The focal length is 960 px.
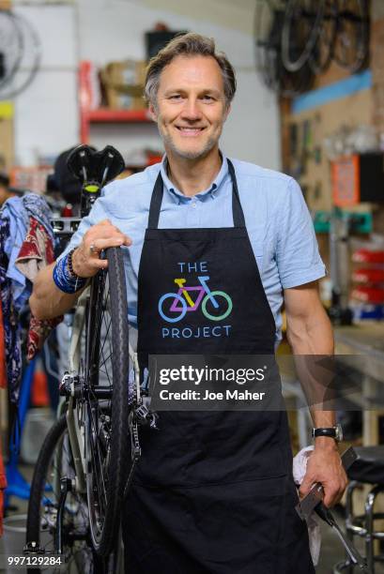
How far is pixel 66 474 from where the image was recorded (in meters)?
2.76

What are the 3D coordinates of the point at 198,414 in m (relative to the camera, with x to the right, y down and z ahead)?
(0.01, 0.28, 2.11)

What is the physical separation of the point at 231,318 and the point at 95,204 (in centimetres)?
44

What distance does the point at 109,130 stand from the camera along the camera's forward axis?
8727 millimetres

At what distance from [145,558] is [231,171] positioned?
905 millimetres

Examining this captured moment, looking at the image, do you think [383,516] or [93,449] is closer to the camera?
[93,449]

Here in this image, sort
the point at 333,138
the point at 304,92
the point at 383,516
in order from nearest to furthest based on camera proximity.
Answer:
the point at 383,516 → the point at 333,138 → the point at 304,92

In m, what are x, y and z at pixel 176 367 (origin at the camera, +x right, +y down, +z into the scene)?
(-0.03, 0.18, 2.12)

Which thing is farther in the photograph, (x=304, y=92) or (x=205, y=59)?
(x=304, y=92)

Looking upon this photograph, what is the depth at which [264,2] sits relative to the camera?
861 centimetres

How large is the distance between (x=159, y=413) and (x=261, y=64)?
722 cm

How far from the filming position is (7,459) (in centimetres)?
499

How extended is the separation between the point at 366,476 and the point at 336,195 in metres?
3.30

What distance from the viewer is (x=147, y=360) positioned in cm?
214

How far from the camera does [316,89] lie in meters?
7.86

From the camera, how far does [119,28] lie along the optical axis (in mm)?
8836

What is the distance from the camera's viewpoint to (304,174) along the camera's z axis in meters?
8.17

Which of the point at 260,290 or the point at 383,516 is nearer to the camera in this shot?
the point at 260,290

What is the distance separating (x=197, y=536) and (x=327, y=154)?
562 centimetres

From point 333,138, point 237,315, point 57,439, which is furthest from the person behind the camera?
point 333,138

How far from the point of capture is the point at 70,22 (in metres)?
8.66

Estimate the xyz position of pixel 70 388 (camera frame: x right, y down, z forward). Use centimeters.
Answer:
(-28, 23, 218)

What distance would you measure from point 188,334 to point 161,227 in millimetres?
250
